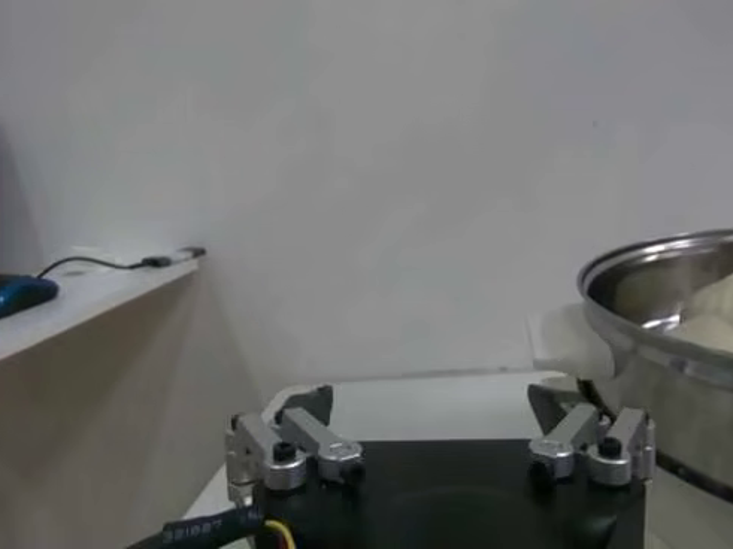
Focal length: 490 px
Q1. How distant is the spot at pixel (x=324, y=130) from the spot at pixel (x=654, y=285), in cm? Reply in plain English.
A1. A straight line from the spot at pixel (x=654, y=285) to the spot at pixel (x=324, y=130) would be 44.8 cm long.

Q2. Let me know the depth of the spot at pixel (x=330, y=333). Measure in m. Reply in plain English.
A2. The spot at pixel (x=330, y=333) is at a depth of 0.731 m.

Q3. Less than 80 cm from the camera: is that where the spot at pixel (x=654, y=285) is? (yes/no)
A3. yes

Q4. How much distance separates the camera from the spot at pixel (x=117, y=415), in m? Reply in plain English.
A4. Measured from the camera, the spot at pixel (x=117, y=415) is 0.858 m away.

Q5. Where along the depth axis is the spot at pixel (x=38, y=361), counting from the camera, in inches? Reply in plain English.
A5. The estimated depth of the spot at pixel (x=38, y=361) from the camera is 34.1 in.

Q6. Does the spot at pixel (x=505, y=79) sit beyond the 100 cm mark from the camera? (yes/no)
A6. no

